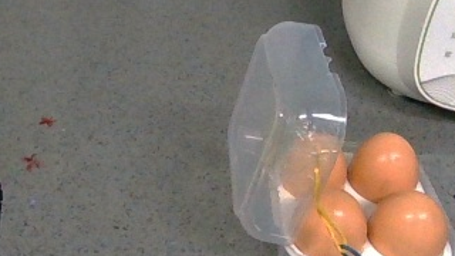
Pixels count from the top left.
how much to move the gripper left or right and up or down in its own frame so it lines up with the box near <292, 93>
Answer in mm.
43 millimeters right; 74 millimeters down
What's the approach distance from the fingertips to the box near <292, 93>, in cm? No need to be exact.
approximately 14 centimeters
